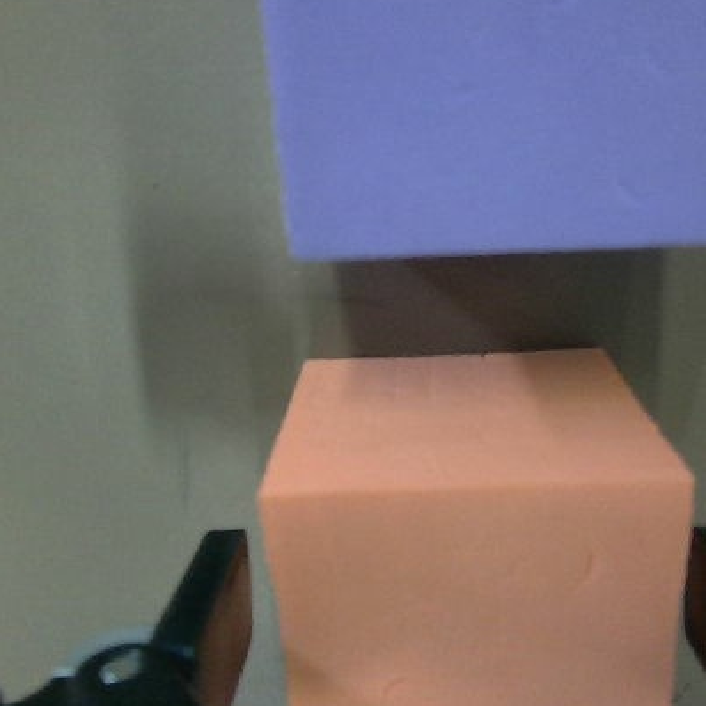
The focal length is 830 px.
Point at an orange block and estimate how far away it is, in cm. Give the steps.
Pixel: (476, 554)
Edge pixels: (270, 566), (685, 566)
Size in the image = 685 - 270 = 415 px
Actual size: about 6.0 cm
Distance = focal length * actual size / size in the image = 830 * 6.0 / 415 = 12.0 cm
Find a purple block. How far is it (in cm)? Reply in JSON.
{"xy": [527, 93], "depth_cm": 9.6}
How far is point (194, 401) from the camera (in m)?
0.174
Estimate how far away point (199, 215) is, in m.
0.161
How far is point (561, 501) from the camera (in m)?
0.116
